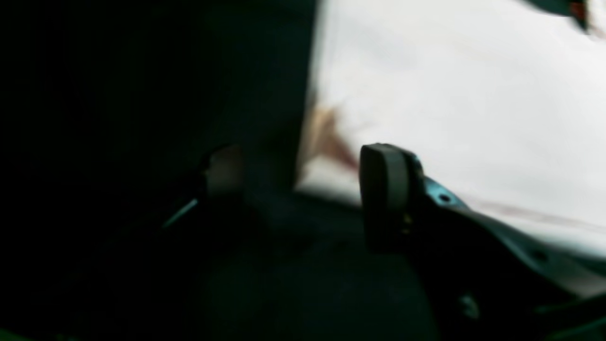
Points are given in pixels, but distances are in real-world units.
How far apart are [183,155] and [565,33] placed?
1.635ft

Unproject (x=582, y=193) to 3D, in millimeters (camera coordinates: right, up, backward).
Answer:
(251, -19, -231)

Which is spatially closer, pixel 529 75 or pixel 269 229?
pixel 269 229

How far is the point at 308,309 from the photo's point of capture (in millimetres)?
155

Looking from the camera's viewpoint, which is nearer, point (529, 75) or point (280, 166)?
point (280, 166)

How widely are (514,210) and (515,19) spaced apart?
11.26 inches

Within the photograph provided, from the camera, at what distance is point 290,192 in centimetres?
18.5

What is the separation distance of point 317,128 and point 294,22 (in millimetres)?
134

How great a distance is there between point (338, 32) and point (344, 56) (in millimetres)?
35

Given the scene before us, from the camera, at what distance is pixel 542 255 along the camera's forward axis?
0.178ft

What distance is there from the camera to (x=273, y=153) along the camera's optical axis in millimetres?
197

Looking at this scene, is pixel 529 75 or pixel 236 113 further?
pixel 529 75

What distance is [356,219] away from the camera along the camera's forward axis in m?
0.18

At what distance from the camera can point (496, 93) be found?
267mm

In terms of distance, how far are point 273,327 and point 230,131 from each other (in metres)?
0.14

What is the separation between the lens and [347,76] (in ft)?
0.80

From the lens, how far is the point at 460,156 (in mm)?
226

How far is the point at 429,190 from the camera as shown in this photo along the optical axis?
81 mm

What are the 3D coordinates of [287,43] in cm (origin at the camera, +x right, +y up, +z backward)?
(-2.0, 12.6, -25.0)

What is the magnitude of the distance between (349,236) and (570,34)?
0.44m

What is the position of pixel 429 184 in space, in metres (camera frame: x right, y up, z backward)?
(0.040, -0.004, -0.084)
